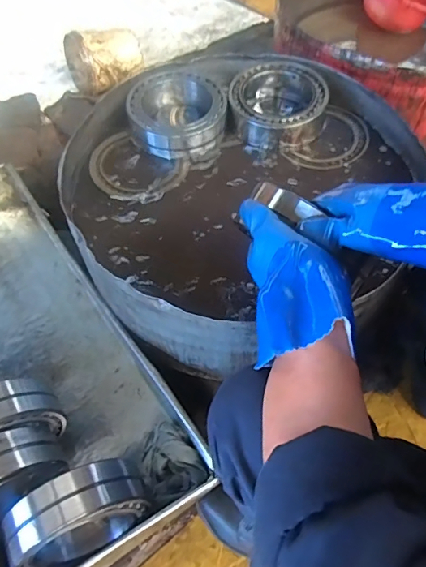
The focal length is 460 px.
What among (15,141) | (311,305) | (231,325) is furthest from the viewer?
(15,141)

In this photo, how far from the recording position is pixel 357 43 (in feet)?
3.911

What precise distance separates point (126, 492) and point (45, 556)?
0.145 meters

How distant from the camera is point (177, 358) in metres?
0.700

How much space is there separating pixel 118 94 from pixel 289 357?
2.030 ft

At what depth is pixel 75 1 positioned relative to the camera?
64.58 inches

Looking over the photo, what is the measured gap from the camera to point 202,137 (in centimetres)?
78.9

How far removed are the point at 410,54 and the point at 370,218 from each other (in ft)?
3.356

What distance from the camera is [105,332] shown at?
81.9 cm

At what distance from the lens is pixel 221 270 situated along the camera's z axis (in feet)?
2.187

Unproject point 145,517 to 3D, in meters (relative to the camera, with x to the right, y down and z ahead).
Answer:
(-0.088, 0.308, 0.605)

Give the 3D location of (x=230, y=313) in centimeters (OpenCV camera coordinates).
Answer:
(2.4, 4.1, 62.9)

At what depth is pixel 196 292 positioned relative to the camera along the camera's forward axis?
0.645 metres

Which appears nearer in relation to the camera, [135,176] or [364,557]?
[364,557]

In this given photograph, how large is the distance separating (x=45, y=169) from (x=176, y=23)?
80.5 centimetres

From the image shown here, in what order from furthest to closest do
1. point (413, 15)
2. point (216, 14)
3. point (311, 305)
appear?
1. point (216, 14)
2. point (413, 15)
3. point (311, 305)

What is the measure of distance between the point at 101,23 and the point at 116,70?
0.457 m

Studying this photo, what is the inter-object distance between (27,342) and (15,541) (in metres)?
0.357

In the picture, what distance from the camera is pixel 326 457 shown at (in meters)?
0.299

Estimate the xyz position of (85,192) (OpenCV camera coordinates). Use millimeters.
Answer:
(-198, -141, 730)

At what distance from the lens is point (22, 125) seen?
125.4cm

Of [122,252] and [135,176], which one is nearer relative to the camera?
[122,252]

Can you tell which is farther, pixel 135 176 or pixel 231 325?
pixel 135 176
